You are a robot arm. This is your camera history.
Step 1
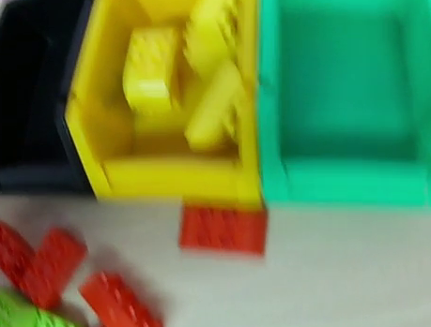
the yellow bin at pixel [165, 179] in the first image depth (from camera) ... 26 centimetres.
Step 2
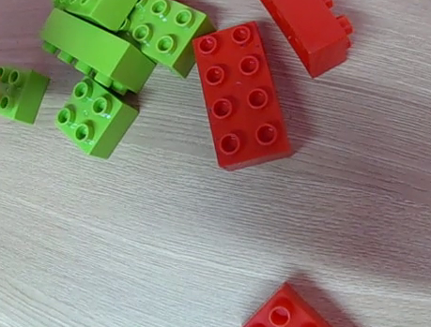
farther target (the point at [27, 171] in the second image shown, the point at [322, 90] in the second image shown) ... The point at [27, 171] in the second image shown.
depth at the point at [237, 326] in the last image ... 18 centimetres.
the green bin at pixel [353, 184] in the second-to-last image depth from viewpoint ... 23 centimetres.
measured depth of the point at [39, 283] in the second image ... 21 centimetres.
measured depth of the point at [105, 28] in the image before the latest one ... 27 centimetres.
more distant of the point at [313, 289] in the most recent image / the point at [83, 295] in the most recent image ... The point at [83, 295] in the most recent image.
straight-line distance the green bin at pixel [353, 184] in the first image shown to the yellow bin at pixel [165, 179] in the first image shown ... 12 centimetres.
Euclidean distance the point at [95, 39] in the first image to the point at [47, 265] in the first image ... 18 centimetres.
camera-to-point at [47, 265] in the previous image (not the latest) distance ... 29 centimetres.
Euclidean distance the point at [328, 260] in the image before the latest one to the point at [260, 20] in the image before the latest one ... 16 centimetres.
